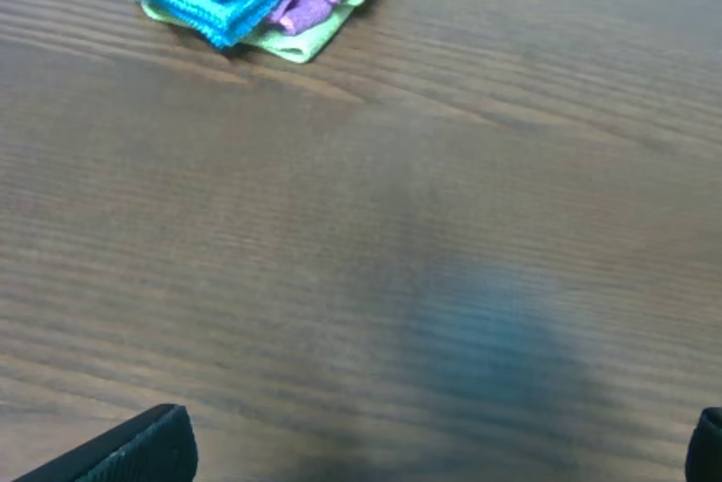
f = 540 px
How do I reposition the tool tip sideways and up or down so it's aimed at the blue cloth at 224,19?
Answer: 10.3 centimetres to the left, 5.6 centimetres up
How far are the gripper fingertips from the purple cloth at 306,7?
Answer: 26.9 centimetres
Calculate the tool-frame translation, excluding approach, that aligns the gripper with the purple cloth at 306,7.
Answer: 7.2 centimetres to the left, 5.9 centimetres up
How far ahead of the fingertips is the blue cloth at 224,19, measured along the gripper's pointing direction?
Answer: 21.0 centimetres
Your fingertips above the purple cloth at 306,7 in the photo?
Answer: no
